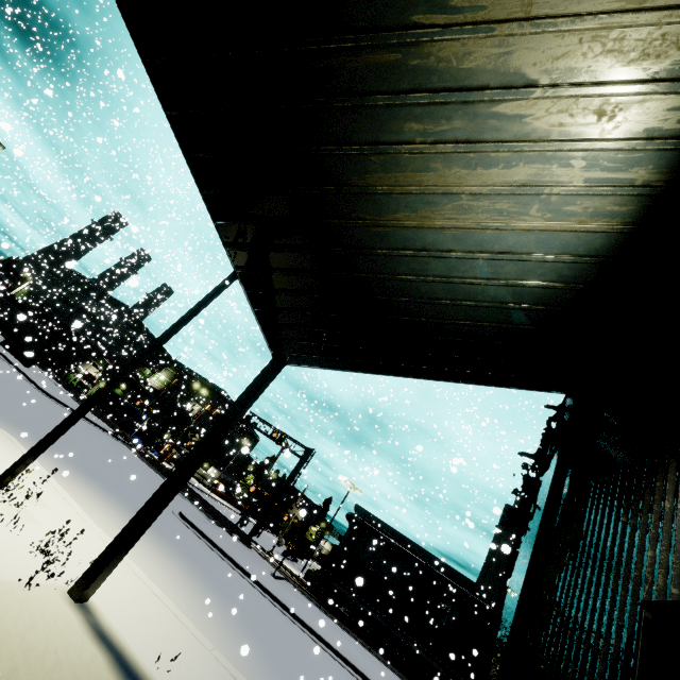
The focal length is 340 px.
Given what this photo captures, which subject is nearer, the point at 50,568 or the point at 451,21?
the point at 451,21

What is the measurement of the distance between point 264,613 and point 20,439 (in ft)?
37.1

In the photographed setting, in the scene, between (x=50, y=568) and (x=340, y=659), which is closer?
(x=50, y=568)

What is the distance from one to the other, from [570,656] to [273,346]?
6.35 meters

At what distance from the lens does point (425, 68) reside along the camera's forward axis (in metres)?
3.21

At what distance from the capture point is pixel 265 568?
893 inches

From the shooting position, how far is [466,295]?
5359mm

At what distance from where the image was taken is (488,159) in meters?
3.74

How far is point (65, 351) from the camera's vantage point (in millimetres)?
54562

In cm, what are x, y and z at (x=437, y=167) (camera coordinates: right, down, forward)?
(112, -198, 390)

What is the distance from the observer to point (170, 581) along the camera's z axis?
9.82 metres

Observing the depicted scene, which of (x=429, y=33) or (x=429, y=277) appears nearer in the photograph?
(x=429, y=33)

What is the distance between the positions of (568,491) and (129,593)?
27.1 feet

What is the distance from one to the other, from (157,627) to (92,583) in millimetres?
1820

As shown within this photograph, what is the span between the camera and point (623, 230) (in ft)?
13.4

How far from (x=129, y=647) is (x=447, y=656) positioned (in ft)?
101

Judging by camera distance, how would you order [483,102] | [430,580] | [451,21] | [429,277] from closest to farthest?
[451,21] < [483,102] < [429,277] < [430,580]

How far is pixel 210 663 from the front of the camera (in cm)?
656

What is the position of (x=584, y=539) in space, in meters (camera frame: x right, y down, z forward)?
(2.93, 2.39, 4.07)

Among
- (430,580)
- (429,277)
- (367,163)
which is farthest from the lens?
(430,580)

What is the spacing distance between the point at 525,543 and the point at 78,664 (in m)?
6.37

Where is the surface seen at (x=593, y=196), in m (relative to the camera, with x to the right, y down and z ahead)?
(2.87, -1.63, 3.85)

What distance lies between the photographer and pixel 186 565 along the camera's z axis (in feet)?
40.2
